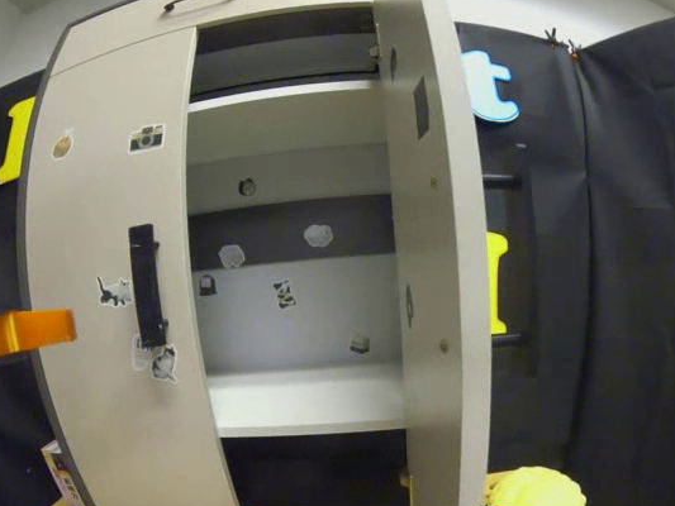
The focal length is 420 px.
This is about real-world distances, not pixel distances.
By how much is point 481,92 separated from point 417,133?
0.772 m

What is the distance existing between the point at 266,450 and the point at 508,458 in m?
0.626

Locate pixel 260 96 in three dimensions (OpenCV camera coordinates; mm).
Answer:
(-107, -248, 512)

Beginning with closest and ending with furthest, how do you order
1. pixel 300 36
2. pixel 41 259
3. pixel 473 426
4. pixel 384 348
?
1. pixel 473 426
2. pixel 41 259
3. pixel 300 36
4. pixel 384 348

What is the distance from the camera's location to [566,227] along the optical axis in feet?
2.795

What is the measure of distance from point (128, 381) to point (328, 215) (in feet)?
1.515

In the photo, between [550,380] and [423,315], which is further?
[550,380]

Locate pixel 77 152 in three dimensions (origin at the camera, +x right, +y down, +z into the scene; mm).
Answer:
(-336, -170, 437)

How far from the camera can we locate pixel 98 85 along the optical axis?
440 millimetres

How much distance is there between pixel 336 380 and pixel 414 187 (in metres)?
0.436

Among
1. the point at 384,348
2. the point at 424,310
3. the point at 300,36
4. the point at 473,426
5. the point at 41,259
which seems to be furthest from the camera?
the point at 384,348

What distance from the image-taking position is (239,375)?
0.697 m

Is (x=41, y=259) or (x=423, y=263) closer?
(x=423, y=263)

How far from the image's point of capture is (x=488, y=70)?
2.862 ft

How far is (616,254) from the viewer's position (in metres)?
0.819

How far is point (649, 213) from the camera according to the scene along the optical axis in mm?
765

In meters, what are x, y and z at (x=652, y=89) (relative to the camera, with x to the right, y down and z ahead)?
(0.759, -0.545, 0.718)

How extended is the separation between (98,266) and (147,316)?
0.368 feet

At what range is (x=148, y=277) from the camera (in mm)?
413

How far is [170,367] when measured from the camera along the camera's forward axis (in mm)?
454

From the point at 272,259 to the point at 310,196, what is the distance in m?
0.148

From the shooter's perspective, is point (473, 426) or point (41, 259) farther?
point (41, 259)

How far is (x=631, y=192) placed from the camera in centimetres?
80.7
